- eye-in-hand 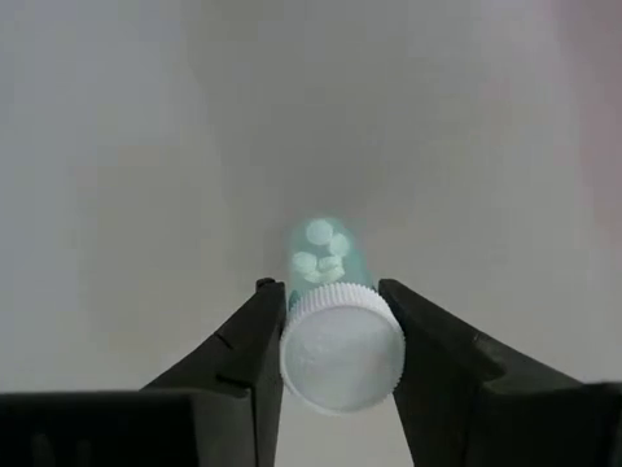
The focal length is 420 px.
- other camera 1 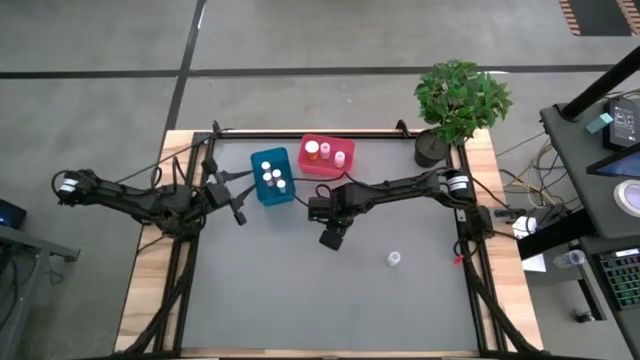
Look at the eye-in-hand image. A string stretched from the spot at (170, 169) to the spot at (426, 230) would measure 9.4 centimeters.
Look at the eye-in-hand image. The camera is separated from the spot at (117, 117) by 14.0 centimeters.
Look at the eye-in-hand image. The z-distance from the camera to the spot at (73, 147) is 14.1 centimeters.
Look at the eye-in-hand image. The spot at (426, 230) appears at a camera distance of 15.4 centimeters.
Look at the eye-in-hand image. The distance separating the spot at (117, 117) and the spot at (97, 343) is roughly 8.3 centimeters.
